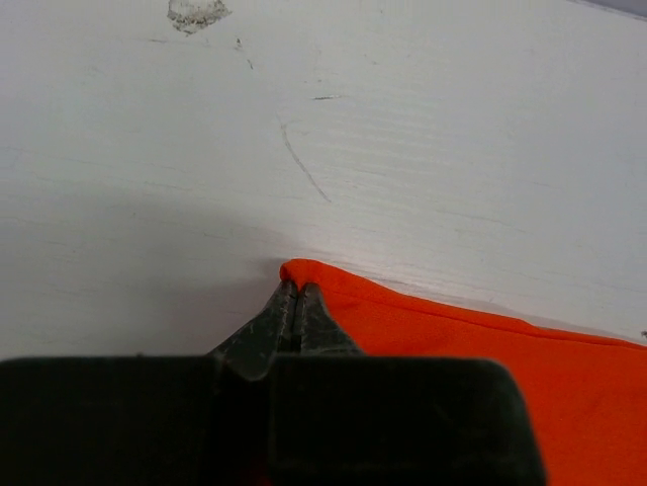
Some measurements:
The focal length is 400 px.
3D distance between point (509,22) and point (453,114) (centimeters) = 6.1
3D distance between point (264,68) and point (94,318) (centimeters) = 12.9
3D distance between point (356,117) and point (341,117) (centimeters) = 0.7
